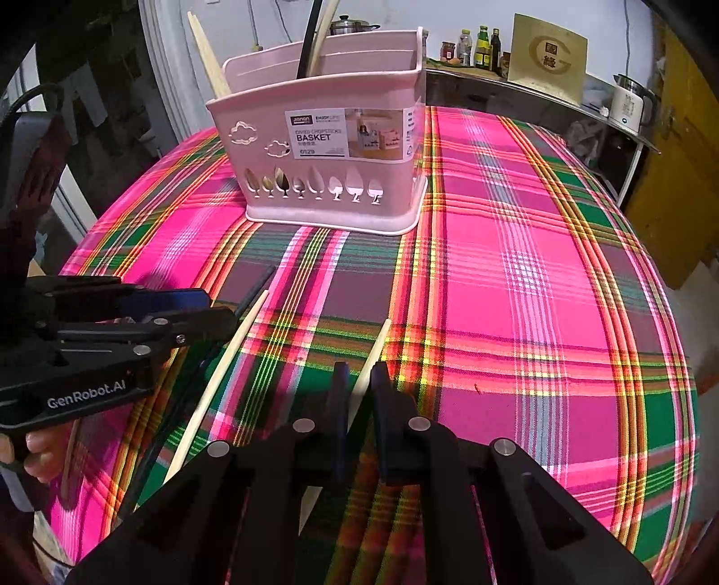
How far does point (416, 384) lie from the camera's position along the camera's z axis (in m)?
0.122

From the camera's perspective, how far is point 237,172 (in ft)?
0.599

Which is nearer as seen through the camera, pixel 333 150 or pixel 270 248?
pixel 333 150

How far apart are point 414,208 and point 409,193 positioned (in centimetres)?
1.8

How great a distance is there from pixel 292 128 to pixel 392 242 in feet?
0.325

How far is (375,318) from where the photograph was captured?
146 millimetres

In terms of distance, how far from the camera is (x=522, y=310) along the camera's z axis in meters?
0.139

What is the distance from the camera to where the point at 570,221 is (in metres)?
0.183

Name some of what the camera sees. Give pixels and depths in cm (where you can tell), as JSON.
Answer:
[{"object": "pink chopstick basket", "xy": [324, 149], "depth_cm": 15.0}, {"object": "black chopstick", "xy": [255, 288], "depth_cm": 16.8}, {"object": "kettle", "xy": [629, 101]}, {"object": "pale chopstick", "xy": [224, 365], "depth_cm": 13.7}]

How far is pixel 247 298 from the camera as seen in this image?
163 mm

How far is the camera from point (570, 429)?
96mm

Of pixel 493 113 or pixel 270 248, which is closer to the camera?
pixel 270 248

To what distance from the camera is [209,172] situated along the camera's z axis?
11.88 inches

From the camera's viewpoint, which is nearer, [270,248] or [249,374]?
[249,374]

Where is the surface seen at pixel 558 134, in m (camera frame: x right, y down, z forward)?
(0.989, -0.821, 0.897)

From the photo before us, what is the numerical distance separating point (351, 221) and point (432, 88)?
128.1 cm

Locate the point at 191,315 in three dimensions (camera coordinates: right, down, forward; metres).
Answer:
(-0.081, 0.007, 0.117)

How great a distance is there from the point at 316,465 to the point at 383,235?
0.152 m
